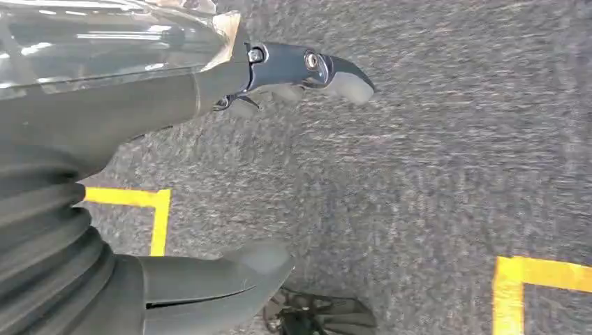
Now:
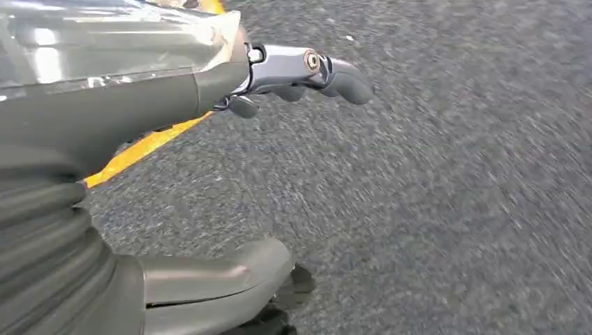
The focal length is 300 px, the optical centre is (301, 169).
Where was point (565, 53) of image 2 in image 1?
out of view
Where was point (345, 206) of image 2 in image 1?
[423, 237]
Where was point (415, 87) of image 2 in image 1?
[530, 107]
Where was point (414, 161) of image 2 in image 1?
[516, 197]
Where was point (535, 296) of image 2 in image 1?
out of view
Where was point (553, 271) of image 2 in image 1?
out of view
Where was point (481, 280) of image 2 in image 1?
out of view
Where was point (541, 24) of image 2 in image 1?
out of view
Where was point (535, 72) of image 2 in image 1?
out of view
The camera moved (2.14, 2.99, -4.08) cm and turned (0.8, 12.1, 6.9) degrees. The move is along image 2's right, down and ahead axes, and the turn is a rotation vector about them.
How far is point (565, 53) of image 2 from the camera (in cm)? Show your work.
In image 1: out of view, so can't triangulate
Depth ≈ 55.3 cm
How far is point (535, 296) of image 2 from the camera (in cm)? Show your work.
In image 1: out of view, so can't triangulate
Depth ≈ 50.4 cm
